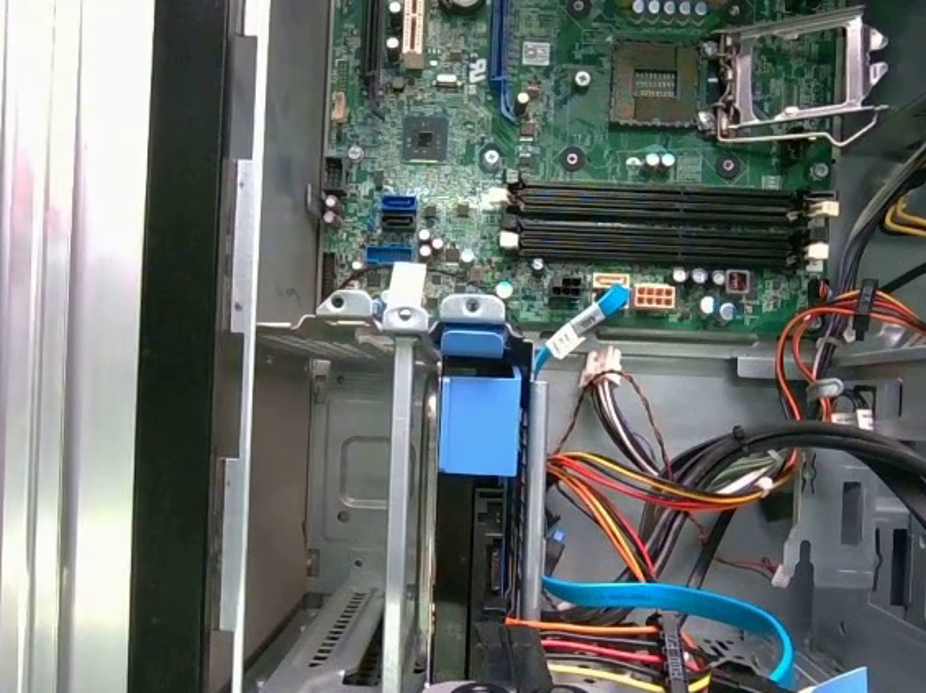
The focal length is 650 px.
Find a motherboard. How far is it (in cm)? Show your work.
Position in the image: (525, 148)
Edges: (325, 167), (831, 167)
Size in the image = 831 - 325 = 506 px
Real size: about 24.1 cm
Depth = focal length * real size / size in the image = 650 * 24.1 / 506 = 31.0 cm
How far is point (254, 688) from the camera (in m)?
0.206
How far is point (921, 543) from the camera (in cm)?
29.4
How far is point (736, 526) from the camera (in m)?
0.324
